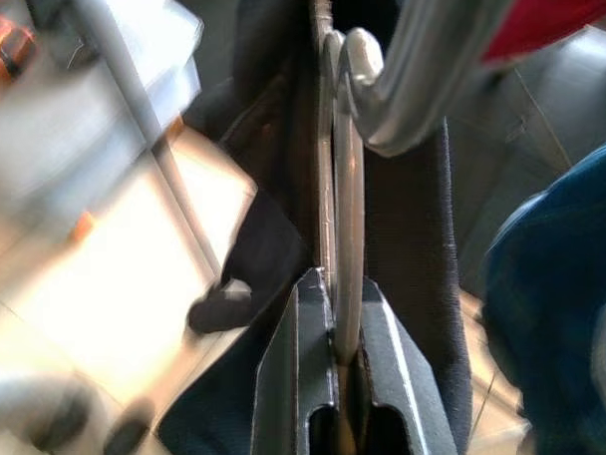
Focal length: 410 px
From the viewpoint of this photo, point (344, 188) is 0.071 m away.
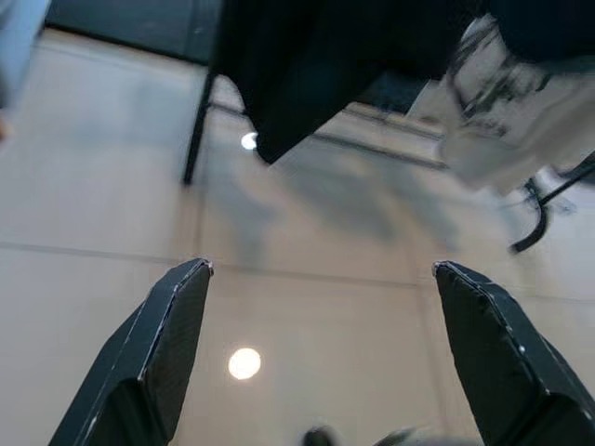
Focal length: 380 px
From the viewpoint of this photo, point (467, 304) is 0.091 m away.
